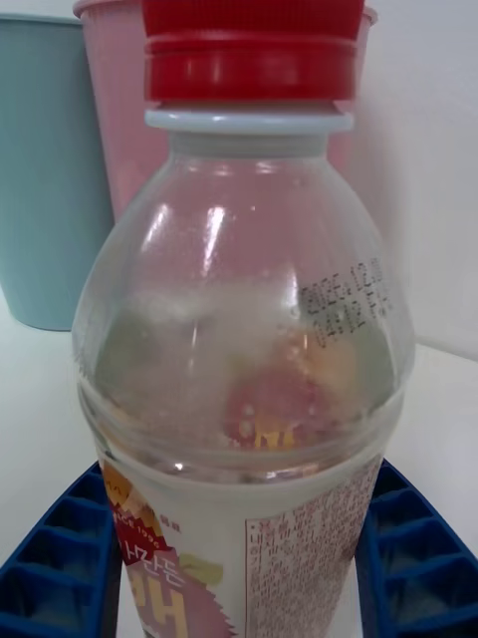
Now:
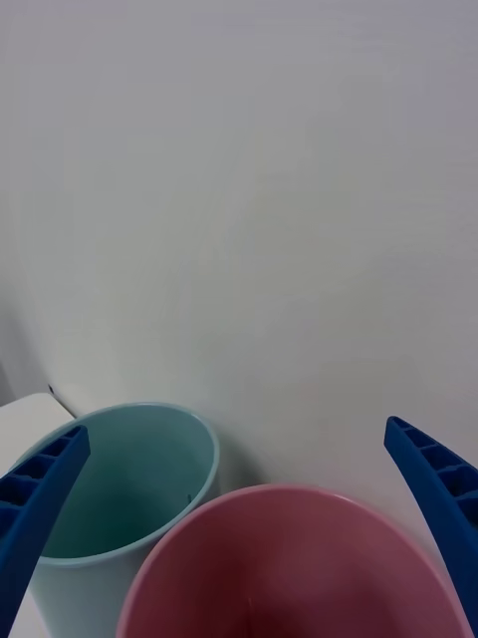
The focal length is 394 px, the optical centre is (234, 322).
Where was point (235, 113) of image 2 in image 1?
out of view
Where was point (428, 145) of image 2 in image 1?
out of view
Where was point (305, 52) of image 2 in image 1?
out of view
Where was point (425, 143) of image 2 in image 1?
out of view
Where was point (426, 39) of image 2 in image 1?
out of view
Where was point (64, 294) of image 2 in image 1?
out of view
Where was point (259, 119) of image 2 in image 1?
out of view
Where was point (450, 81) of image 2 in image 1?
out of view
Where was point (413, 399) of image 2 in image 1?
out of view
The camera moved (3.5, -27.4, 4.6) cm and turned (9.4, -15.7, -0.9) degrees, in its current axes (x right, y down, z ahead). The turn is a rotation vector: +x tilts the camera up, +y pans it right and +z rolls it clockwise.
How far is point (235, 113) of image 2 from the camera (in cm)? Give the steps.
Match in image 1: out of view, so can't triangulate
Estimated depth ≈ 24.3 cm
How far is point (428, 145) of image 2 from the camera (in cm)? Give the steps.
Match in image 1: out of view, so can't triangulate
Estimated depth ≈ 17.0 cm
